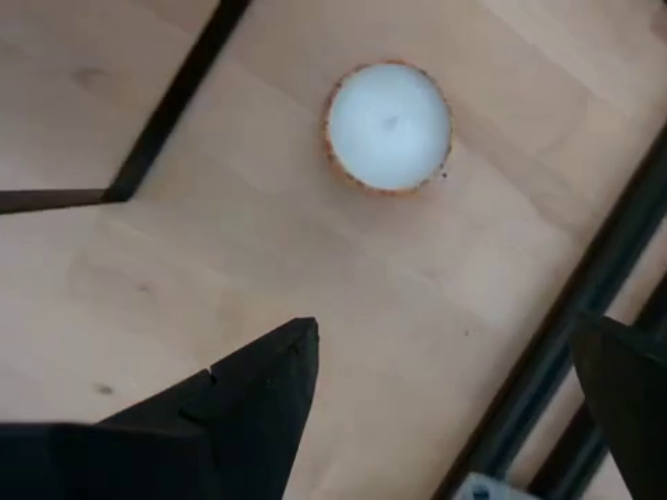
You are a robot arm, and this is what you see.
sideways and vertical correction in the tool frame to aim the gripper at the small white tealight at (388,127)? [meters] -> 0.017 m left, then 0.037 m up
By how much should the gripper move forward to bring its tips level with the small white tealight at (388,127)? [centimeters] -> 11.7 cm
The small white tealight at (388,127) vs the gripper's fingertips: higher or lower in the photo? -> higher
